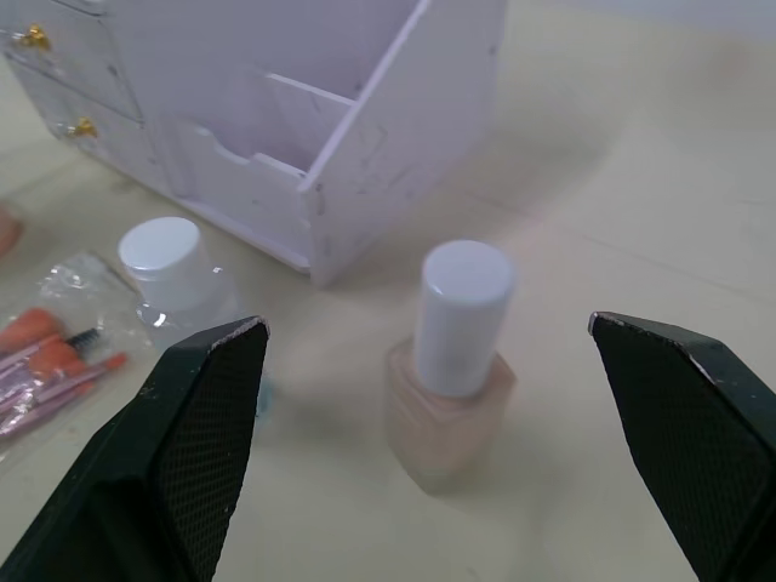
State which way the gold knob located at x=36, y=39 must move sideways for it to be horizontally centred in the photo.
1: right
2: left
1
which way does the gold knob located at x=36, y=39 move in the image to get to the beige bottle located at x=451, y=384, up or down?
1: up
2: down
2
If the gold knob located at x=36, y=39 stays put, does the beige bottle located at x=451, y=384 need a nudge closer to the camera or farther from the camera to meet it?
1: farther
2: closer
1
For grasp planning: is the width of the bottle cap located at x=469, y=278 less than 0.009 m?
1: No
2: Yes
1
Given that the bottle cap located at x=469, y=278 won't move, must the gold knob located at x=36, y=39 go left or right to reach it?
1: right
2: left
1
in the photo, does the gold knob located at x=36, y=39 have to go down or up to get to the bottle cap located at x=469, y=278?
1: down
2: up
1
